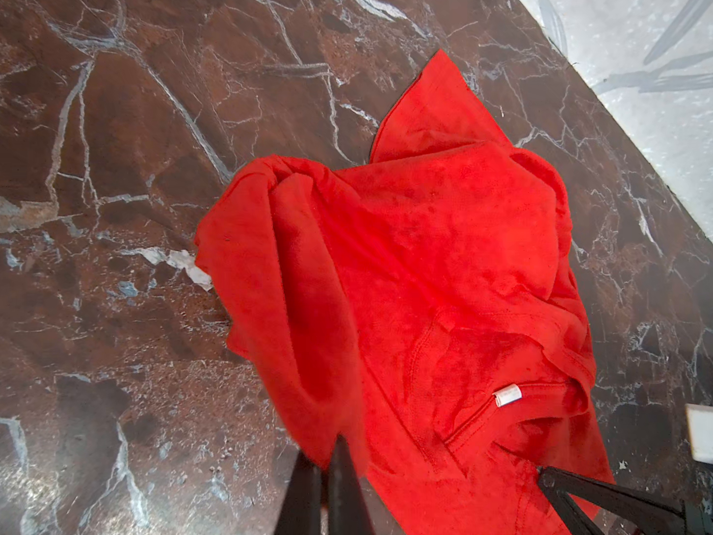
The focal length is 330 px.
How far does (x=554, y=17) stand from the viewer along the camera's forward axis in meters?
0.464

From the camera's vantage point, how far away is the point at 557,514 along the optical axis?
11.87 inches

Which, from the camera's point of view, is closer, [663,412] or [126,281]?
[126,281]

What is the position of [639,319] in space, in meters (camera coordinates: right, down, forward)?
(0.352, 0.061, 0.452)

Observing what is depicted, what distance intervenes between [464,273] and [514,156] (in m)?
0.103

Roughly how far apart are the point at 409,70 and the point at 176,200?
24.2 cm

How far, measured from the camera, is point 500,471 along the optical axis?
280 mm

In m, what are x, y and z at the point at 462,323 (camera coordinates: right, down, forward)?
(0.083, 0.042, 0.274)

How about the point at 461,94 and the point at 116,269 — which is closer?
the point at 116,269

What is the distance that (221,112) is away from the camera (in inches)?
8.83

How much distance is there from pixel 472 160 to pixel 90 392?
28.7 centimetres

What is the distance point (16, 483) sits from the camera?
0.148 meters

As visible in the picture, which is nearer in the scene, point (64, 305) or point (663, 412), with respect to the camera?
point (64, 305)

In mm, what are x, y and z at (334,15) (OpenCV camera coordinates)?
(-20, -203, 285)

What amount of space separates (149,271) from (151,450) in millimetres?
96

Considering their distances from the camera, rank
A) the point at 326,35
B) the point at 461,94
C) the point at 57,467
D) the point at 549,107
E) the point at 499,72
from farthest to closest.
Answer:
the point at 549,107, the point at 499,72, the point at 461,94, the point at 326,35, the point at 57,467

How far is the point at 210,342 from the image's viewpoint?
0.659ft

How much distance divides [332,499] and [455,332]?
8.74 inches

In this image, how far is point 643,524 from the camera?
0.774ft

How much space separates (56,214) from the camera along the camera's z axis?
0.170 meters

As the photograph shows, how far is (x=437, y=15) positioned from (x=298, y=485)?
16.14 inches

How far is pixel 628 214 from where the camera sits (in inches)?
18.78

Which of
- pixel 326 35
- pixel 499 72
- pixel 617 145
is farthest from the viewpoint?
pixel 617 145
